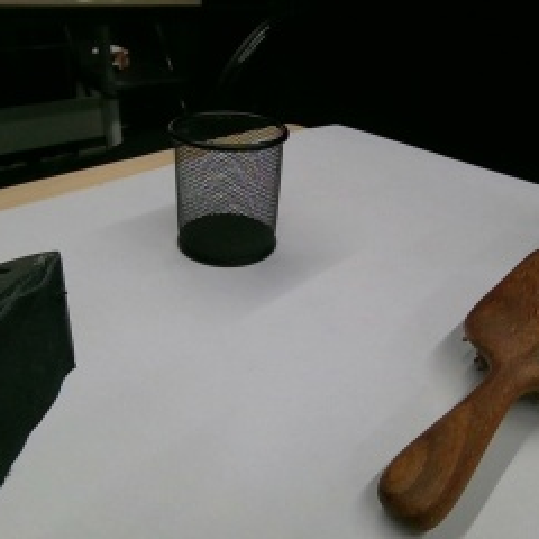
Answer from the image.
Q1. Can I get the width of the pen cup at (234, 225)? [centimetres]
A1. roughly 7.8 centimetres

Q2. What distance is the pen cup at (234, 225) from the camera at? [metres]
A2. The depth is 0.370 metres.

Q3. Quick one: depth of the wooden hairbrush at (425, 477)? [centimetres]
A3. It's roughly 21.0 centimetres from the lens.

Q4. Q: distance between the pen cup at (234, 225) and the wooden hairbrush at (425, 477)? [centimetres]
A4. approx 22.4 centimetres

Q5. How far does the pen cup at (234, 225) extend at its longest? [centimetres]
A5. I make the pen cup at (234, 225) about 12.7 centimetres.

